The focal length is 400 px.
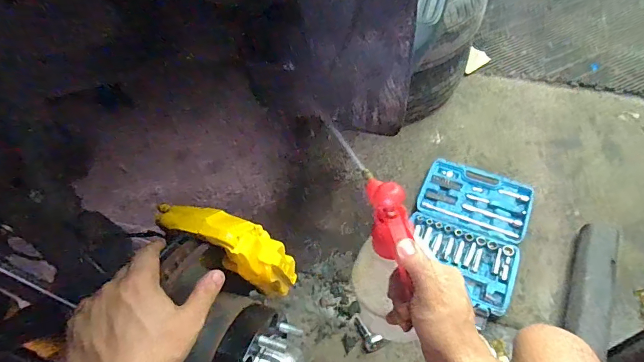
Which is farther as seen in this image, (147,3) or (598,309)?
(147,3)

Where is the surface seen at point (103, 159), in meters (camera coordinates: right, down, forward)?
(-0.655, -0.064, 1.214)

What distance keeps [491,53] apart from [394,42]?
1.068m

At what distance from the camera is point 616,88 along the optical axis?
4.326ft

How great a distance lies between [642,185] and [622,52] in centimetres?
54.1

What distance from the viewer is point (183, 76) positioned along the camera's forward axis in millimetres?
1267

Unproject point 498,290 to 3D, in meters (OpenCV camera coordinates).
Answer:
(0.407, 0.253, 0.931)

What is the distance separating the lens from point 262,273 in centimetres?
50.0

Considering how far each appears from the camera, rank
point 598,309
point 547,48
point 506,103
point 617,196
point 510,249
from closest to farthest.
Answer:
point 598,309, point 510,249, point 617,196, point 506,103, point 547,48

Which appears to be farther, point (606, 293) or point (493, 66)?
point (493, 66)

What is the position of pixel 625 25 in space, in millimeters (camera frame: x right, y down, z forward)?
(1121, -573, 1495)

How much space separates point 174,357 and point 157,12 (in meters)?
1.144

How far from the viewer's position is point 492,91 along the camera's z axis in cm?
135.2

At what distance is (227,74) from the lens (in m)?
1.277

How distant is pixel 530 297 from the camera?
3.105 ft

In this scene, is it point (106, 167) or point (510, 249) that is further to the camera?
point (106, 167)

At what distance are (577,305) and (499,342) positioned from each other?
0.187 meters

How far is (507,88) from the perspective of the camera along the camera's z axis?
135.6 cm

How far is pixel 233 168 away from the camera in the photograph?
1.262m

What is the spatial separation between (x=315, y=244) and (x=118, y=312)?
762 mm

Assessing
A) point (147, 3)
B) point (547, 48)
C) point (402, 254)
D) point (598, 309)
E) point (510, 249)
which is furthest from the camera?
point (547, 48)

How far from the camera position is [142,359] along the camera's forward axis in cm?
32.8

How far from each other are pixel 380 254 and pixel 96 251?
457 millimetres
